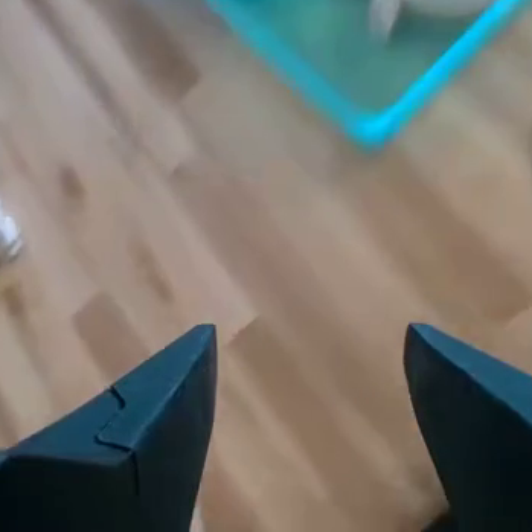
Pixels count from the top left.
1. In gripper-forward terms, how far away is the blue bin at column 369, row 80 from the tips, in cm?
31.9 cm
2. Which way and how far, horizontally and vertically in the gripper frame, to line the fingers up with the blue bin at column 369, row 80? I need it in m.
right: 0.065 m, up: 0.050 m
